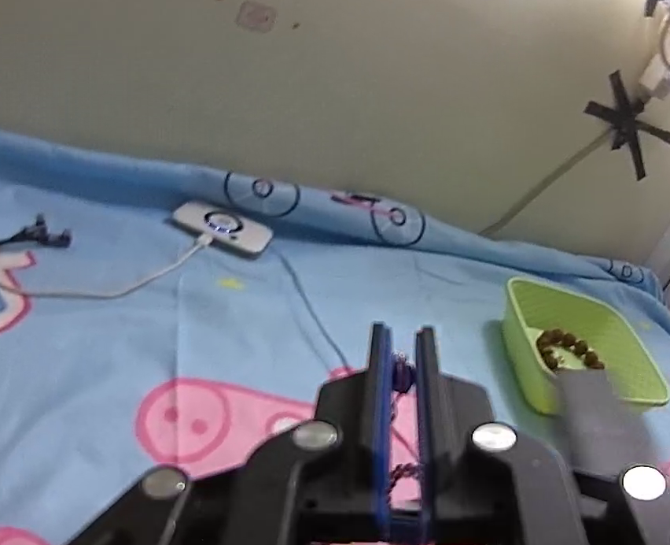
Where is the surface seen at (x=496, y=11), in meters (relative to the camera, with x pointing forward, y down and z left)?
(0.434, -0.273, -0.164)

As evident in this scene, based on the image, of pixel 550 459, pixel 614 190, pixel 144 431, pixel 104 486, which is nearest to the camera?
pixel 550 459

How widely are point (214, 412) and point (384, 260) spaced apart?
27.5cm

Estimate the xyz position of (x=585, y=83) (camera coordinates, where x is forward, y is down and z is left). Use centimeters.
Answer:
(50.9, -23.2, -30.6)

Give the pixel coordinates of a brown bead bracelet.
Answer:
(572,345)

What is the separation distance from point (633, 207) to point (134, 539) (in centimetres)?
79.9

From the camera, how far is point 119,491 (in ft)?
0.788

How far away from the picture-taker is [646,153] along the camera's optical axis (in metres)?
0.598

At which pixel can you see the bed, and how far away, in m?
(79, 331), 0.317 m

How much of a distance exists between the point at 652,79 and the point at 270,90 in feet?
1.552

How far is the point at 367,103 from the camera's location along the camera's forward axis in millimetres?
477

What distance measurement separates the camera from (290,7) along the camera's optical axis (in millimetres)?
398

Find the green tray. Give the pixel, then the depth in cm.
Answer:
(621, 362), 47.4 cm

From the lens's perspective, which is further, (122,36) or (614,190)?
(614,190)

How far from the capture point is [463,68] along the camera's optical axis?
18.52 inches

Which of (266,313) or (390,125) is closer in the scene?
(266,313)

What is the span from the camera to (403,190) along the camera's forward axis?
55.3cm

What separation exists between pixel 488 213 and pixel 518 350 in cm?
23.1

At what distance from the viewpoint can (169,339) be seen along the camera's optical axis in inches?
13.64

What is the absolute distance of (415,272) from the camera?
52.9 cm
